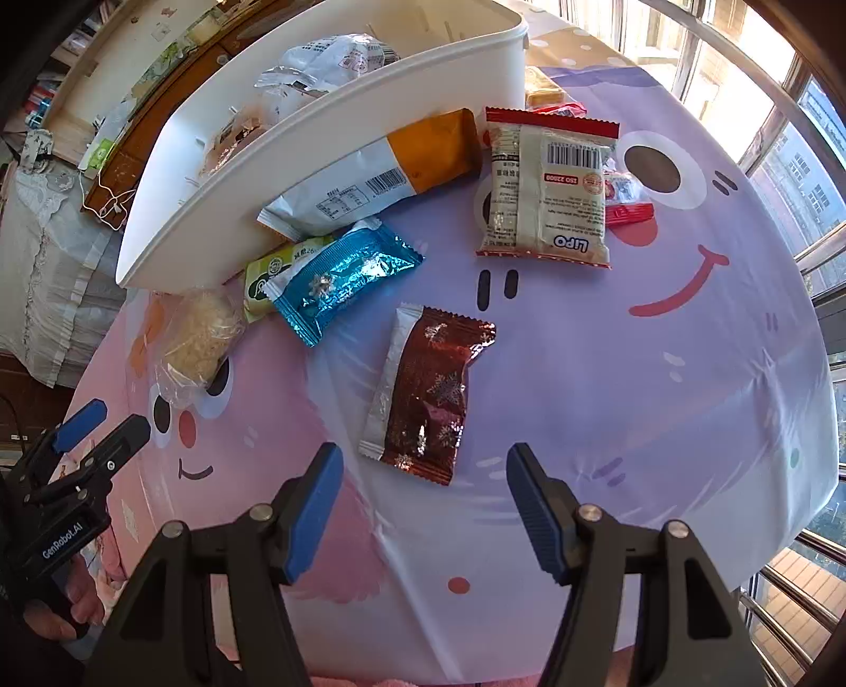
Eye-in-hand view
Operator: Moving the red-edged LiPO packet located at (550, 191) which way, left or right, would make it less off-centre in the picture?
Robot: left
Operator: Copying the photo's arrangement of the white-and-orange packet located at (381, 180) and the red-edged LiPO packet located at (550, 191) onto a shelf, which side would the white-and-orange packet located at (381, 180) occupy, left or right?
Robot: left
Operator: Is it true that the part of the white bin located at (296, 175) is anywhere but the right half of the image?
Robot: yes
